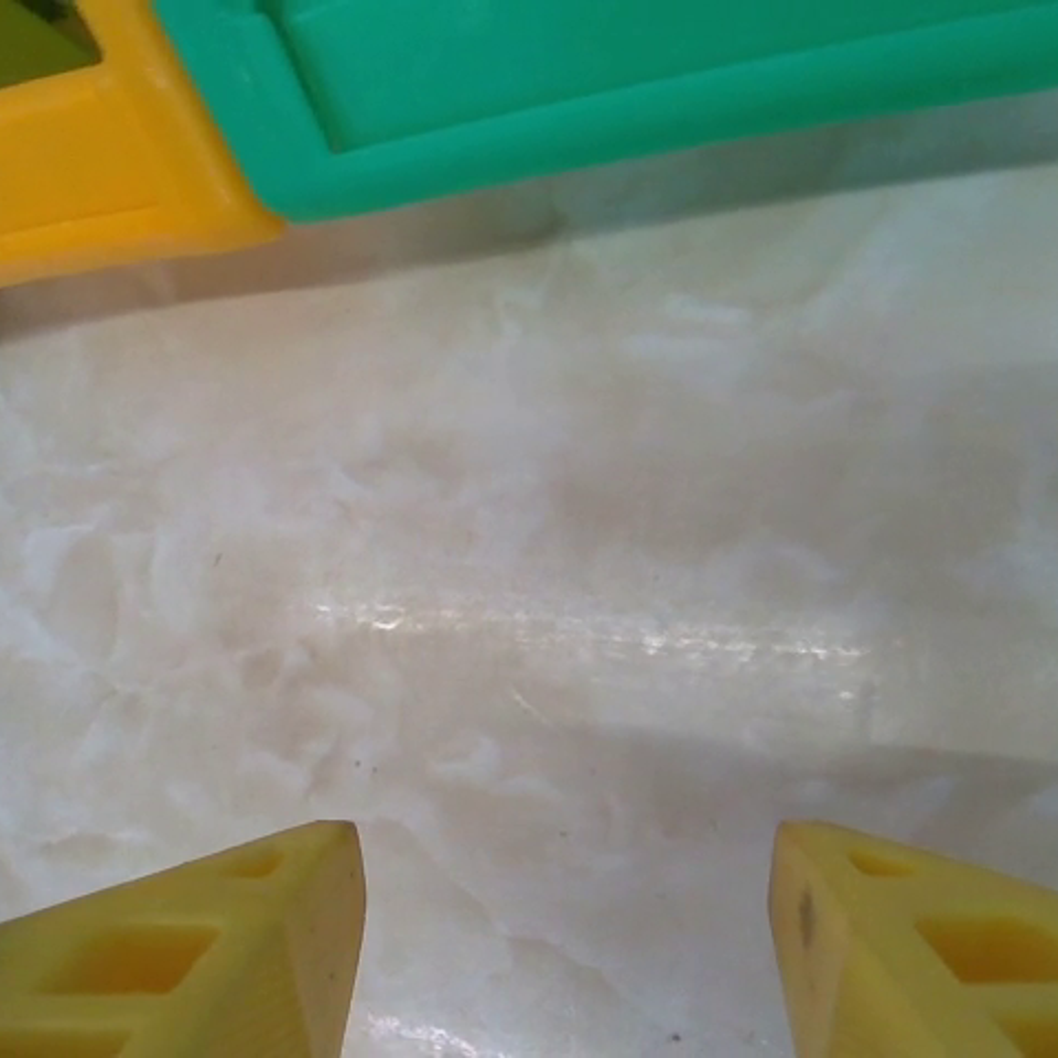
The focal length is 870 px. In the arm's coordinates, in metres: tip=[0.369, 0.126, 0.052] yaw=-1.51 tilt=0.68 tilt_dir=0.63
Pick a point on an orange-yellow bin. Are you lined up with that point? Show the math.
Orange-yellow bin: pixel (100, 166)
Going straight down, the gripper lands at: (674, 798)
Error right in the picture ≈ -0.075 m
Error up in the picture ≈ 0.096 m
Picture right, in the arm's axes = (cos(yaw), sin(yaw)) = (cos(-1.51), sin(-1.51)) = (0.061, -0.998)
Picture up, in the arm's axes = (-sin(yaw), cos(yaw)) = (0.998, 0.061)
Move = error right * picture right + error up * picture up = -0.075 * (0.061, -0.998) + 0.096 * (0.998, 0.061) = (0.091, 0.081) m
Goal = tip + move = (0.369, 0.126) + (0.091, 0.081) = (0.460, 0.207) m
Length of the move = sqrt(0.091^2 + 0.081^2) = 0.122 m
Lined up (within 0.02 m)? 0.122 >= 0.02, so no
